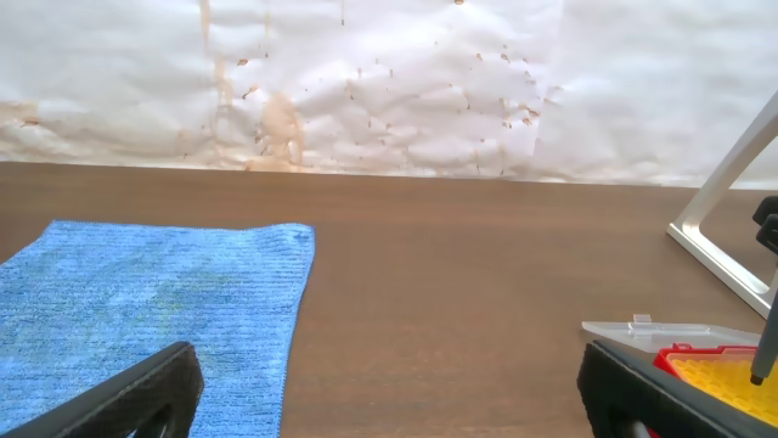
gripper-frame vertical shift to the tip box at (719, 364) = 0.121 meters down.
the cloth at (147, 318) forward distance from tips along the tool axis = 0.173 meters.
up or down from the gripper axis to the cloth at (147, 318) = Down.
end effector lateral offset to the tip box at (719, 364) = 0.209 meters right.
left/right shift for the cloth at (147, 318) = 0.207 meters left.
